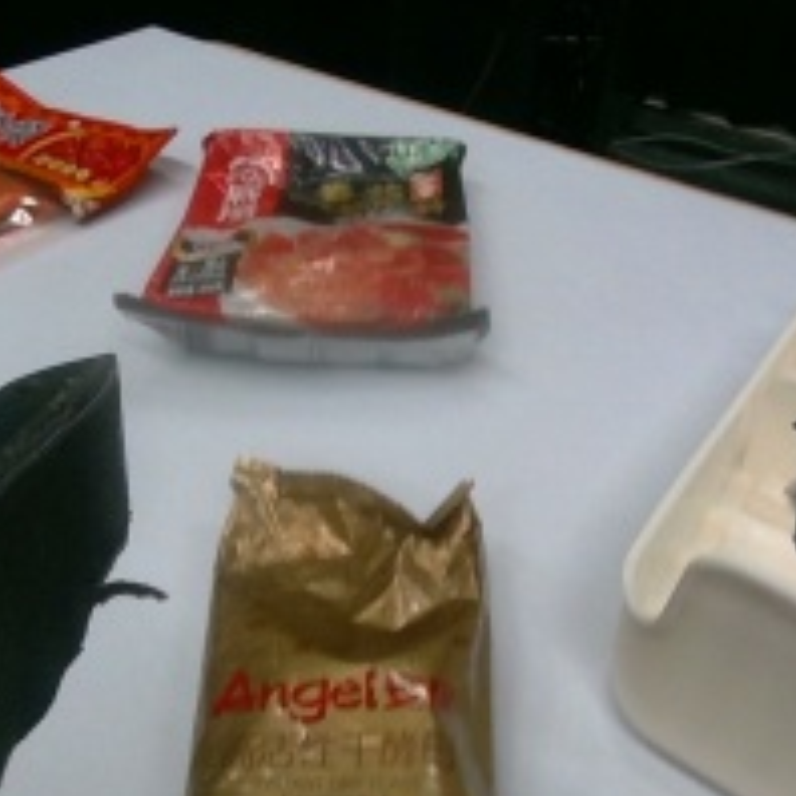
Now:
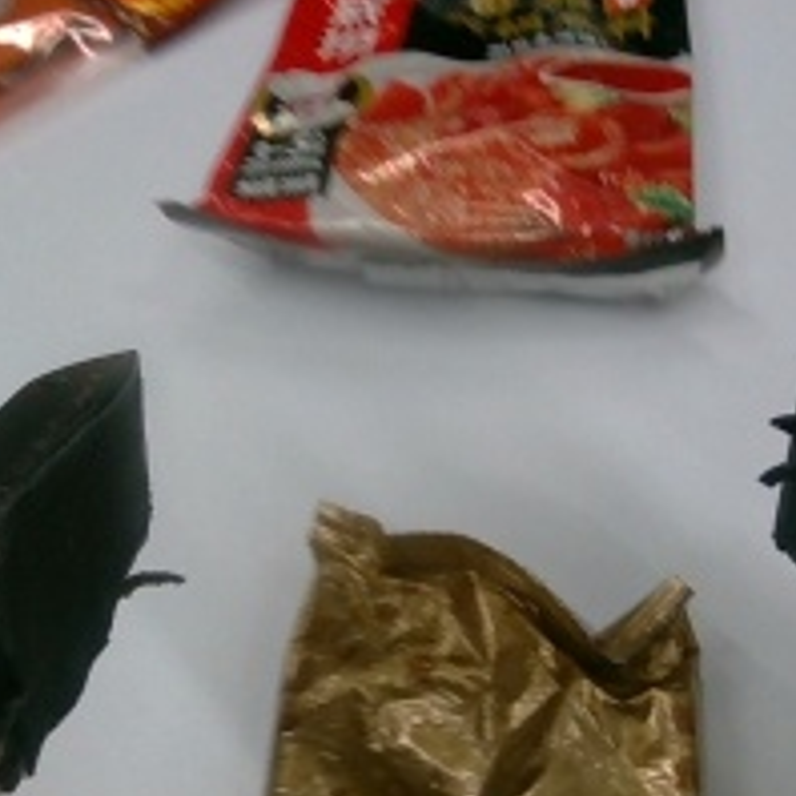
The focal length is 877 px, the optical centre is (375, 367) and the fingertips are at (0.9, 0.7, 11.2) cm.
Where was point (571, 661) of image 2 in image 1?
[403, 531]
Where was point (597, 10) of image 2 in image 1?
[406, 199]
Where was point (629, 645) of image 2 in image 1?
[437, 518]
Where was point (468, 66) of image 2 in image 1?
[321, 226]
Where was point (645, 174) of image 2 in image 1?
[439, 282]
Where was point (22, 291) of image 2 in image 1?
out of view
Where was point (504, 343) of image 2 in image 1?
[352, 395]
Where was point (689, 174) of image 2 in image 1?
[467, 284]
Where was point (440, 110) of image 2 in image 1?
[303, 247]
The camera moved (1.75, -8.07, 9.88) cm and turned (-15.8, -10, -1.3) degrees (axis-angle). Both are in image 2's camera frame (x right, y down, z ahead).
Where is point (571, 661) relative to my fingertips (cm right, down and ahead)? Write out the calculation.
Match in image 1: (403, 531)
Lens distortion: small
Without the rotation = (403, 531) rotated by (15.8, 10, 1.3) degrees = (557, 290)
Shift in y = 290 - 661 = -371 px
Pixels from centre = 290 - 367 = -77 px
Depth = (focal length · move down - pixels from centre · move ahead) / shift = (877 · (-8.07) - (-77) · 9.88) / (-371) = (-7077.39 - (-760.76)) / (-371) = -6316.63 / (-371) = 17.0 cm
Right of the camera = (x - centre x) · depth / focal length = (571 - 375) · 17.0 / 877 = 3.8 cm
Down from the camera = (y - centre y) · depth / focal length = (661 - 367) · 17.0 / 877 = 5.7 cm
From the fingertips = (right, down, depth) - fingertips = (3.8, 5.7, 17.0) - (0.9, 0.7, 11.2) = (2.9, 5.0, 5.8) cm
Between the fingers? no
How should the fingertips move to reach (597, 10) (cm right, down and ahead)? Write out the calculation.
Match in image 1: (406, 199)
Lens distortion: small
Without the rotation = (406, 199) rotated by (15.8, 10, 1.3) degrees = (581, -78)
Shift in y = -78 - 10 = -88 px
Pixels from centre = -78 - 367 = -445 px
Depth = (focal length · move down - pixels from centre · move ahead) / shift = (877 · (-8.07) - (-445) · 9.88) / (-88) = (-7077.39 - (-4396.6)) / (-88) = -2680.79 / (-88) = 30.5 cm
Right of the camera = (x - centre x) · depth / focal length = (597 - 375) · 30.5 / 877 = 7.7 cm
Down from the camera = (y - centre y) · depth / focal length = (10 - 367) · 30.5 / 877 = -12.4 cm
From the fingertips = (right, down, depth) - fingertips = (7.7, -12.4, 30.5) - (0.9, 0.7, 11.2) = (6.8, -13.1, 19.3) cm
Between the fingers? no
